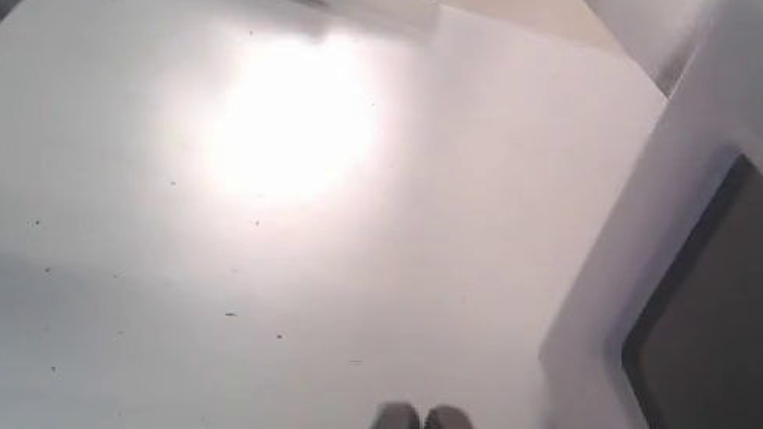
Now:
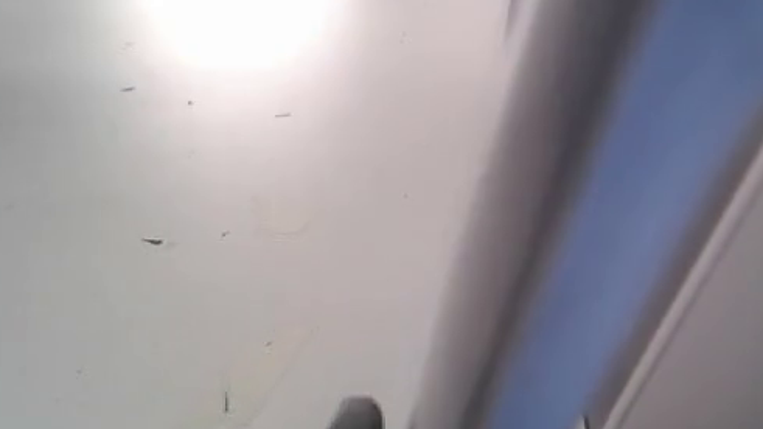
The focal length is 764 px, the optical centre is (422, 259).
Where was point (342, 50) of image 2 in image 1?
[410, 304]
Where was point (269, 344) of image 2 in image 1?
out of view
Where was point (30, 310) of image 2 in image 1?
out of view
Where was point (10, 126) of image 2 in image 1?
[130, 335]
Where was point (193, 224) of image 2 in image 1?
out of view
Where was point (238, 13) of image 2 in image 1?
[327, 254]
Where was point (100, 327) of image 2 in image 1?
out of view
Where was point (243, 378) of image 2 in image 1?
out of view
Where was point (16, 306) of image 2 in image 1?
out of view
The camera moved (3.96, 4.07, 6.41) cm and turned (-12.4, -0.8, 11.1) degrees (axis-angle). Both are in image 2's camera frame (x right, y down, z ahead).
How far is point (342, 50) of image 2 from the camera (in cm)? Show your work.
Same point in image 1: (410, 304)
Lens distortion: small
Without the rotation = (410, 304) rotated by (12.4, 0.8, -11.1) degrees = (413, 139)
Parallax in y = 139 - 50 = 89 px
Pixels from centre = 139 - 259 = -120 px
Depth = (focal length * move down - pixels from centre * move ahead) / parallax = (764 * 4.07 - (-120) * 6.41) / 89 = (3109.48 - (-769.2)) / 89 = 3878.68 / 89 = 43.6 cm
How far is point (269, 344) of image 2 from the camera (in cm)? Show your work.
Same point in image 1: out of view, so can't triangulate
Depth by eye ~ 28.3 cm
